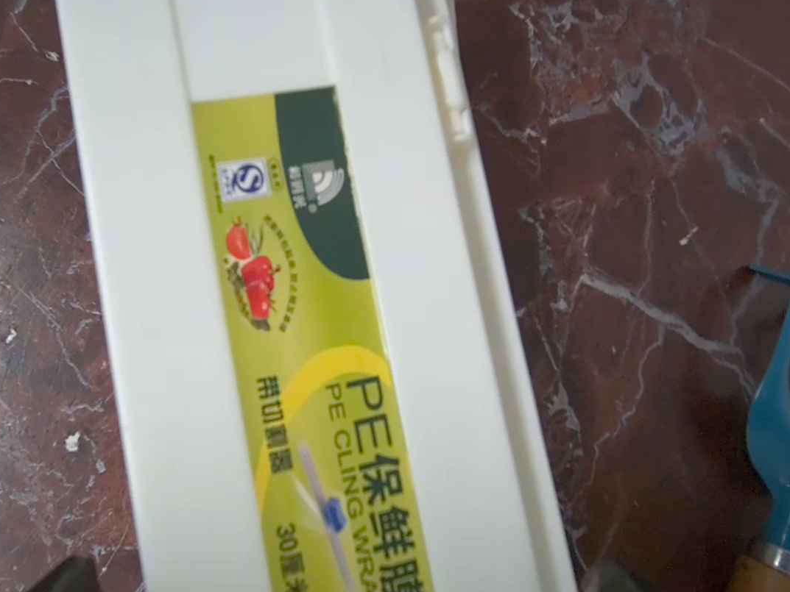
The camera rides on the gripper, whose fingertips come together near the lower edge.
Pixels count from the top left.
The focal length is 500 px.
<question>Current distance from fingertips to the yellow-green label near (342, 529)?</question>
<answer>8 mm.</answer>
